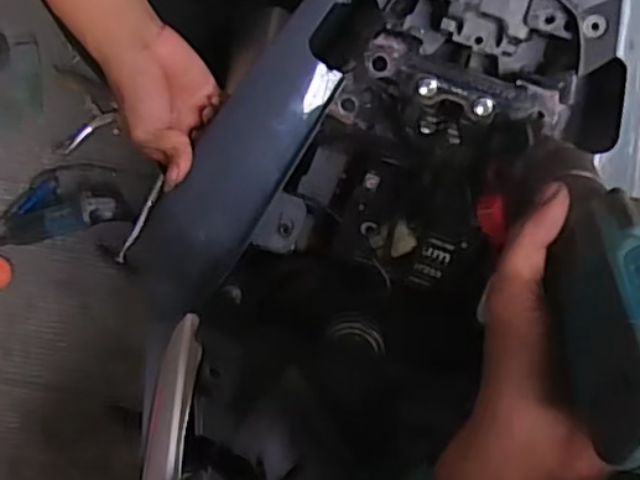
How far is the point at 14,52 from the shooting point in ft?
4.657

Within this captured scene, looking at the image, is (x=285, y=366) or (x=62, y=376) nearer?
(x=285, y=366)

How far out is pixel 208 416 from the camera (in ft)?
2.015

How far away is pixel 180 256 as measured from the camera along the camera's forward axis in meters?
0.599

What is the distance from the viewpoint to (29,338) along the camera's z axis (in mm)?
1429

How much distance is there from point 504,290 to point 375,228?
0.233 m

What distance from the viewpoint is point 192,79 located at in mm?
563

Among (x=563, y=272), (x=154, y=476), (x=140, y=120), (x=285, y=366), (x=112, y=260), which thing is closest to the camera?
(x=563, y=272)

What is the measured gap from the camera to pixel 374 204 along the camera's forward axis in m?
0.582

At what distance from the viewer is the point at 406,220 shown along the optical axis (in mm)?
572

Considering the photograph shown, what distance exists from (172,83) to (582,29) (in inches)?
11.87

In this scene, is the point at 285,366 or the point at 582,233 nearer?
the point at 582,233

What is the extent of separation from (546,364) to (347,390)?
0.262 m

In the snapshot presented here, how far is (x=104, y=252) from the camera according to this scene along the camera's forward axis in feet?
4.631

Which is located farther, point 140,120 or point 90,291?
point 90,291

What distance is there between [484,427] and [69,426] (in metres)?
1.294

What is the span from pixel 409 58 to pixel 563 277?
24.3 cm

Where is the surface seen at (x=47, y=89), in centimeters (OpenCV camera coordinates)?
(-57.2, -31.6, 144.3)

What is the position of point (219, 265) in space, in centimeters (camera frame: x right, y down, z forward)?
(-8.4, 2.1, 57.9)

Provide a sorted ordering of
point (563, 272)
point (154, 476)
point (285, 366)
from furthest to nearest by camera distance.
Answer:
1. point (154, 476)
2. point (285, 366)
3. point (563, 272)

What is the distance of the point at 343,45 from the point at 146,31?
149mm

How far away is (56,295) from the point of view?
143.1cm

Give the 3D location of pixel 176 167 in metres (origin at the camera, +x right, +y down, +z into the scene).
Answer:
(-0.114, -0.057, 0.552)
